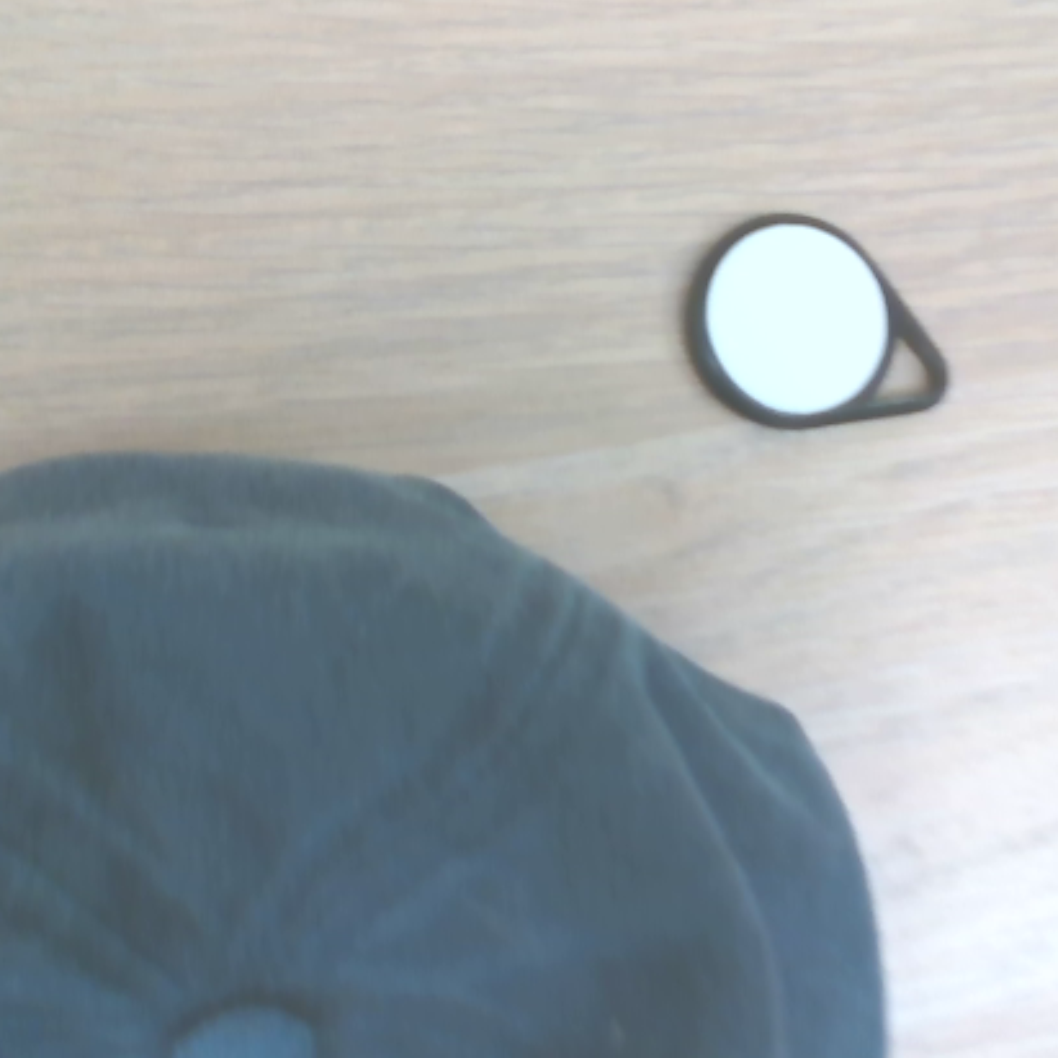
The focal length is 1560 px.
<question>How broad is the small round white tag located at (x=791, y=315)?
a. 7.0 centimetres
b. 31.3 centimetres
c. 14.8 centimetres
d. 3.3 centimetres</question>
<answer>d</answer>
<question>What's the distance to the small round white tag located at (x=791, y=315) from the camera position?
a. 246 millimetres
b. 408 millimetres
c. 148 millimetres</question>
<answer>a</answer>
